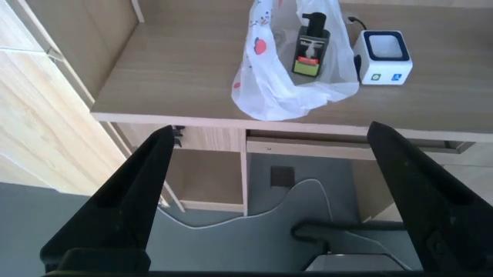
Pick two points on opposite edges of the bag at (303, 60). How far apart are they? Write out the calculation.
Actual span ≈ 23.8 cm
Edges: (243, 60), (353, 60)
Apparent span = 353 - 243 = 110 px
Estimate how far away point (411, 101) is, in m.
0.55
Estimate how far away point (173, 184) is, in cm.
96.2
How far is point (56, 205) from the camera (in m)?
1.19
